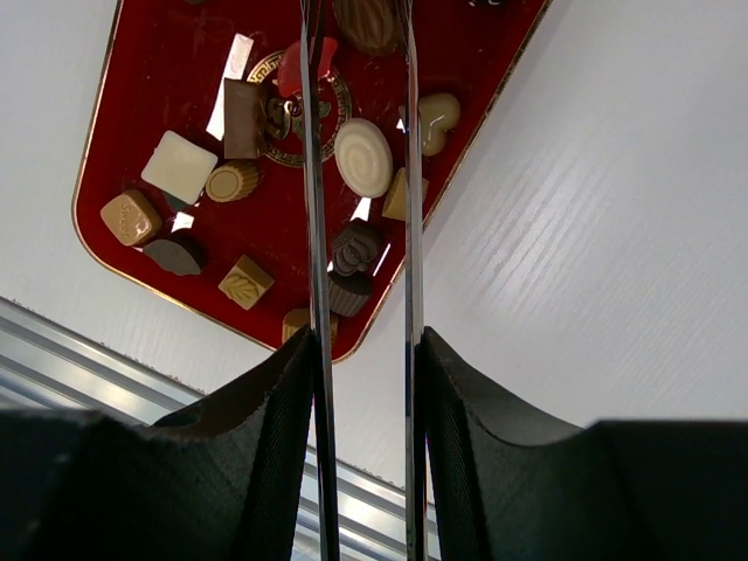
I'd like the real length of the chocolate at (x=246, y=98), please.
Maybe 1.3 inches.
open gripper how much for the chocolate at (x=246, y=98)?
0.7 inches, roughly.
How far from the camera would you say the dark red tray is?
About 8.7 inches.
